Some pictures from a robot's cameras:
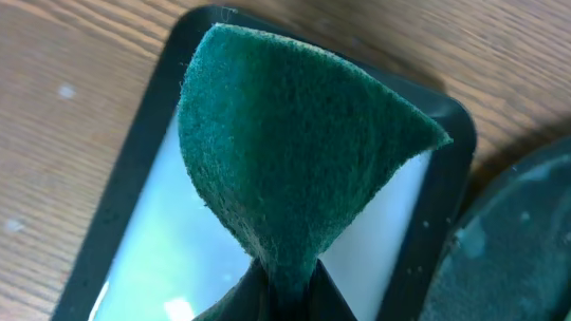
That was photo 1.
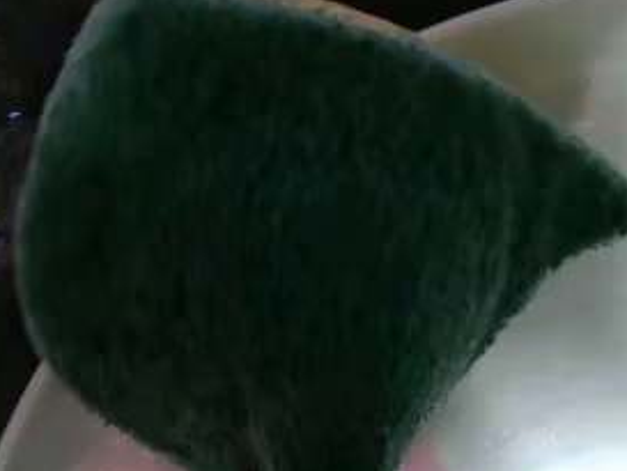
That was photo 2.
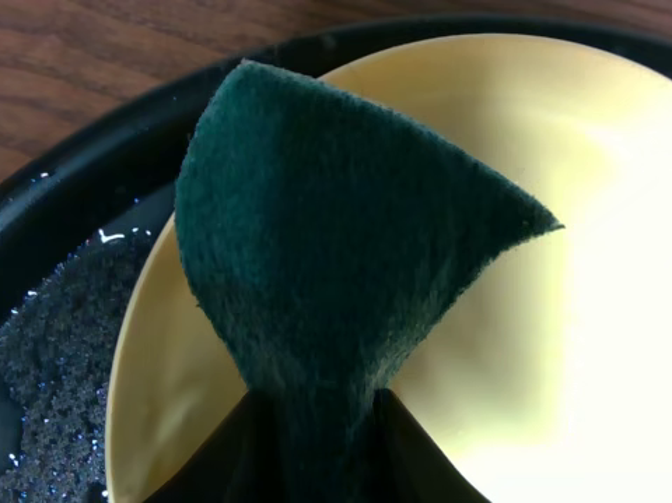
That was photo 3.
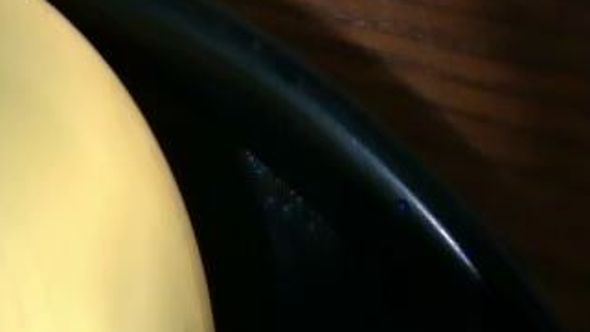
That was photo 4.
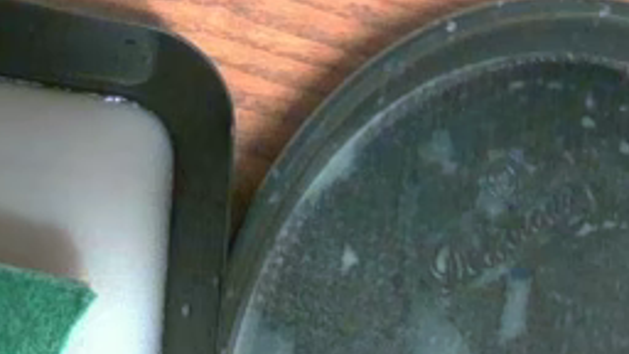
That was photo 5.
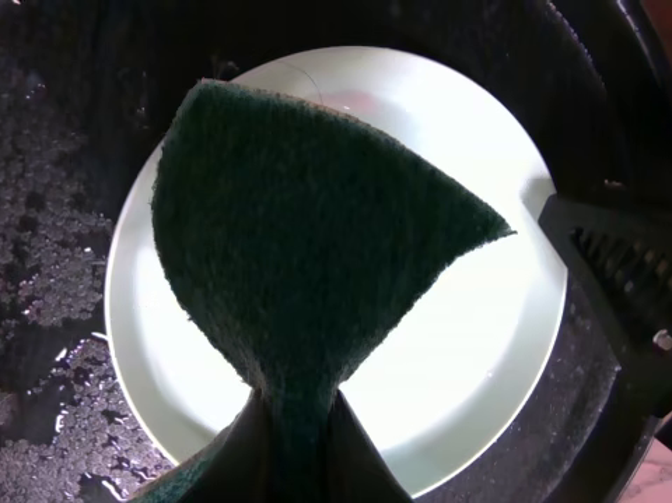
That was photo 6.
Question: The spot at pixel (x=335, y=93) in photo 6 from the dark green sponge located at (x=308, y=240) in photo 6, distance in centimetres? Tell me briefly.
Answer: About 11 cm apart.

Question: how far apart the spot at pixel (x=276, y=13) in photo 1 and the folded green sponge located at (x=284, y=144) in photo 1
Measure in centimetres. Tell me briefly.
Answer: 18 cm

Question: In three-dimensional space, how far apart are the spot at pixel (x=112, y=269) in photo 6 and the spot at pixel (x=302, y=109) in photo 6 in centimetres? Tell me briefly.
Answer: Straight line: 11 cm.

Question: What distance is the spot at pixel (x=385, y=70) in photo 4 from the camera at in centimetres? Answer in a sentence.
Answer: Its depth is about 13 cm.

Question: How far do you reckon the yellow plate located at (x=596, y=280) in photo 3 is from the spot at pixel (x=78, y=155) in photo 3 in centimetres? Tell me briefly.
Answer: Estimated: 14 cm.

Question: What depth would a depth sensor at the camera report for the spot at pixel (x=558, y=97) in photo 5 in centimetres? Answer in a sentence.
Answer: Its depth is about 32 cm.

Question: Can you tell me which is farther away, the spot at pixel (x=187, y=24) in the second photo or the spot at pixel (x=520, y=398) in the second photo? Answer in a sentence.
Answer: It's the spot at pixel (x=520, y=398) in the second photo.

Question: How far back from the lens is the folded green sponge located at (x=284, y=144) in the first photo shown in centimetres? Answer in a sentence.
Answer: I'd say 8 cm.

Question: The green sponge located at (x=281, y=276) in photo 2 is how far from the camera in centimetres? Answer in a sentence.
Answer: I'd say 8 cm.

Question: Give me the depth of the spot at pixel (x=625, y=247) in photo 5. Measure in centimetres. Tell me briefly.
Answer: Close to 32 cm.

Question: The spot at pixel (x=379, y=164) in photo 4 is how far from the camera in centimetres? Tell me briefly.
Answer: Estimated at 11 cm.

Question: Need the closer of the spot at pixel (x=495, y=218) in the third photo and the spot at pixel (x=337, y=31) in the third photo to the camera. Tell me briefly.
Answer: The spot at pixel (x=495, y=218) in the third photo.

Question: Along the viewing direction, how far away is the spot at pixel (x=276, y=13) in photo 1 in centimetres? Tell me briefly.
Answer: 23 cm from the camera.

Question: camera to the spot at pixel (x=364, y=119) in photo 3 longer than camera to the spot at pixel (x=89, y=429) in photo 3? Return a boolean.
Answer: False

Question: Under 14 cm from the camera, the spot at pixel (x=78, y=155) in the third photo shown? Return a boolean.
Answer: True

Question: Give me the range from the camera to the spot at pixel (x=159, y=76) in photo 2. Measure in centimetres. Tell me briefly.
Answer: 8 cm from the camera.

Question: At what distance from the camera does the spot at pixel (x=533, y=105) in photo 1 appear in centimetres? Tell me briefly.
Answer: Around 24 cm.

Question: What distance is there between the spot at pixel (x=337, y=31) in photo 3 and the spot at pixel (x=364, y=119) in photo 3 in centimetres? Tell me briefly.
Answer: About 5 cm.

